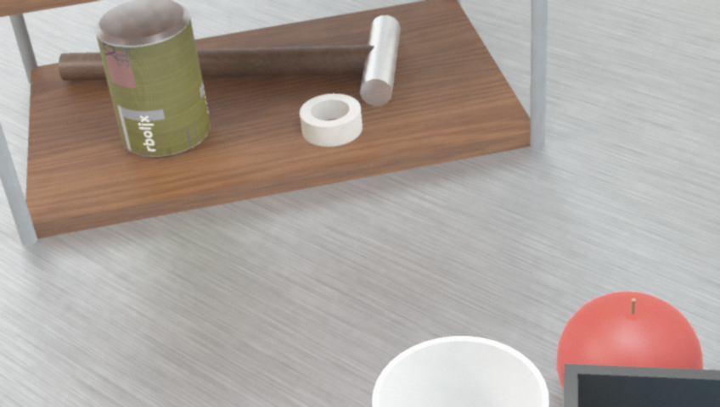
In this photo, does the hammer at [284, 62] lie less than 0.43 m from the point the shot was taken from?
no

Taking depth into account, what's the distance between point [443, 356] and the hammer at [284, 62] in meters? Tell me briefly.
About 0.445 m apart.

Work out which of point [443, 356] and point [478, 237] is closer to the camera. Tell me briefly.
Closer: point [443, 356]

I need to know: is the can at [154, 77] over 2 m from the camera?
no

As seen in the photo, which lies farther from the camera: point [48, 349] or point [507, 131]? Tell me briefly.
Point [507, 131].

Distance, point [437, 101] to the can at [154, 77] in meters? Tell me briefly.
Approximately 0.239 m.

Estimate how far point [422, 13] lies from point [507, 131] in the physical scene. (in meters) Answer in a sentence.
It comes to 0.218 m.

